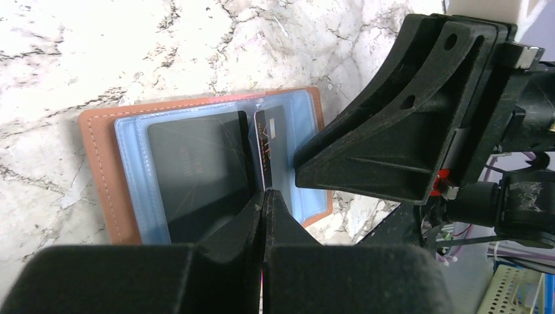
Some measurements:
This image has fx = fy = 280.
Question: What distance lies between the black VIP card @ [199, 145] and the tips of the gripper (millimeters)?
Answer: 43

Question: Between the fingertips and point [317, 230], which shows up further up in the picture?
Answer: the fingertips

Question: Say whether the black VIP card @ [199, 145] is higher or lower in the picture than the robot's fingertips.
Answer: higher

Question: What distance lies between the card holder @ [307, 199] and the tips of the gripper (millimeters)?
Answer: 67

